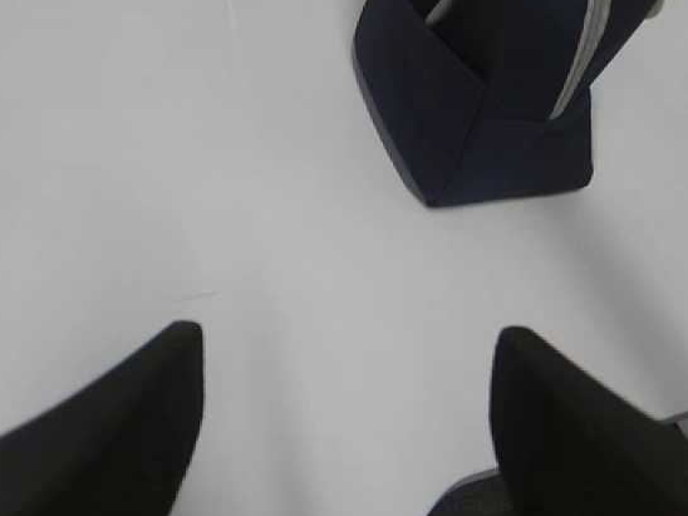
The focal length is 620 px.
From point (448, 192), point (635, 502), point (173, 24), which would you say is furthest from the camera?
point (173, 24)

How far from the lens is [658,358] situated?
1.331 feet

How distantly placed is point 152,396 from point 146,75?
520mm

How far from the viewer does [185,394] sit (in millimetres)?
109

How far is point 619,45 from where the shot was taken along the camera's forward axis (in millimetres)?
396

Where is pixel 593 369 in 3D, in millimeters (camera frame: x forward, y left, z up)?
(399, -158, -71)

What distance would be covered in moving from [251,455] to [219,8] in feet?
1.511

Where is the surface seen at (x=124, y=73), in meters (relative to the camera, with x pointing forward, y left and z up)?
(0.556, 0.199, 0.168)

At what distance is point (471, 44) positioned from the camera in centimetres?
39.3

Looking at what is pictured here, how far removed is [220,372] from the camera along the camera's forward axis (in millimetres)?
388

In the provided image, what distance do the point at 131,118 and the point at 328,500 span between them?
1.147ft

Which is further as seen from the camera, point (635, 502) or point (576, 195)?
point (576, 195)

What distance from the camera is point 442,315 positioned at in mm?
420

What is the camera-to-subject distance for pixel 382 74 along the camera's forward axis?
514mm

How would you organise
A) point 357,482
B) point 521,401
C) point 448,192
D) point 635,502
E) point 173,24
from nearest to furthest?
point 635,502
point 521,401
point 357,482
point 448,192
point 173,24

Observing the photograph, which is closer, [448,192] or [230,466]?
[230,466]

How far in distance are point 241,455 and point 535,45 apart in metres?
0.295

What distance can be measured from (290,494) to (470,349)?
14.3 cm

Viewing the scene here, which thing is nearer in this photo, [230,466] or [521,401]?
[521,401]

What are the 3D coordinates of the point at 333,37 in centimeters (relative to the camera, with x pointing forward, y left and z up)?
(60.3, 1.1, 21.9)

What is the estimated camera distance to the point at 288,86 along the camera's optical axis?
556mm

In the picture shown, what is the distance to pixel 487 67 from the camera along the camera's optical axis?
383 mm

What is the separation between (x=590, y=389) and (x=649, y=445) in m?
0.015
